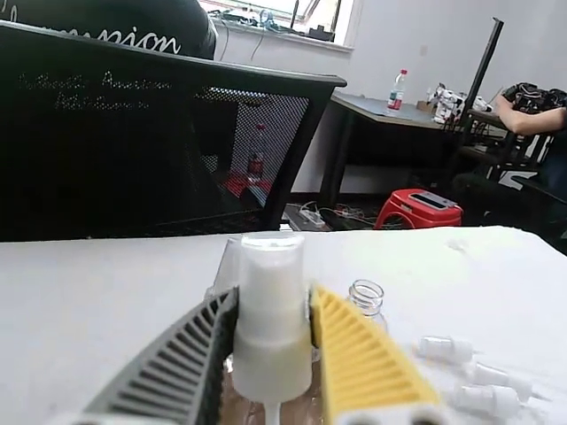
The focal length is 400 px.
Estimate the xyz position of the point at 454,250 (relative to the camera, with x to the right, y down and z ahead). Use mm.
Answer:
(239, 52, 568)

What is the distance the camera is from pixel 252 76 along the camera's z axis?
53.8 centimetres

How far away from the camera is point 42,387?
27.5cm

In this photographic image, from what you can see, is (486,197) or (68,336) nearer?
(68,336)

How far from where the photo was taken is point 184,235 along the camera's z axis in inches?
27.80

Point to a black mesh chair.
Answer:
(132, 133)

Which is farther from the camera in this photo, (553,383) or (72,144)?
(72,144)

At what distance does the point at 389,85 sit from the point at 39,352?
8.046ft

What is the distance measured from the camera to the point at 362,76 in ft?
7.761

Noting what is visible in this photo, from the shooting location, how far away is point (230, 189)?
0.695 meters

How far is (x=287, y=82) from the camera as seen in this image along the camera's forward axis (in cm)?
55.4

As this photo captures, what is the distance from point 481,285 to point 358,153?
76.74 inches

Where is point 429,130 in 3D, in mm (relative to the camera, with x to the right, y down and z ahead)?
(864, -496, 2403)

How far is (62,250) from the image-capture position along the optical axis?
42.1 cm

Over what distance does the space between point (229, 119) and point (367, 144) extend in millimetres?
1882

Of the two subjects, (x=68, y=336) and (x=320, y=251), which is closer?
(x=68, y=336)

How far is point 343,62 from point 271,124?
185.7 centimetres

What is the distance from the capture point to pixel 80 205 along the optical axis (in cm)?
62.2
